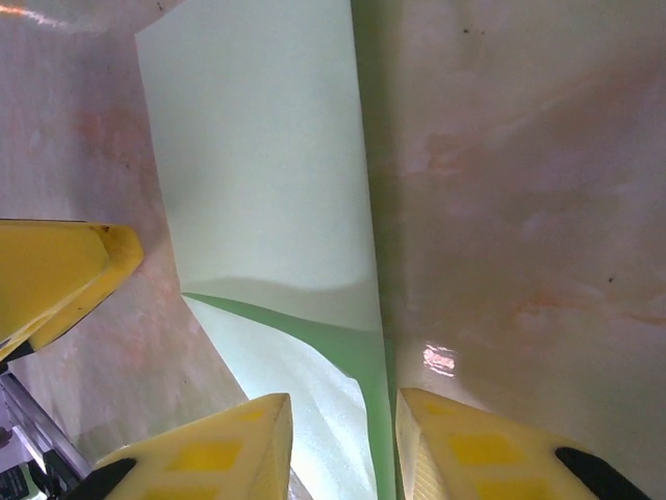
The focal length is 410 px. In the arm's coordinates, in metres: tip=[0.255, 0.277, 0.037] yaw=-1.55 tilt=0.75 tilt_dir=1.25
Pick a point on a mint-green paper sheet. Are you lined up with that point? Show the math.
Mint-green paper sheet: pixel (251, 83)
Going straight down, the gripper lands at: (400, 370)
Gap right in the image ≈ -0.051 m
Gap up in the image ≈ 0.081 m
Image right, in the arm's axes = (cos(yaw), sin(yaw)) = (cos(-1.55), sin(-1.55)) = (0.021, -1.000)
Image up, in the arm's axes = (-sin(yaw), cos(yaw)) = (1.000, 0.021)
Move = gap right × image right + gap up × image up = -0.051 × (0.021, -1.000) + 0.081 × (1.000, 0.021) = (0.080, 0.053) m
Target = tip + move = (0.255, 0.277) + (0.080, 0.053) = (0.335, 0.330) m
Length of the move = √(0.080² + 0.053²) = 0.096 m
Lined up (within 0.02 m)? 0.096 ≥ 0.02, so no
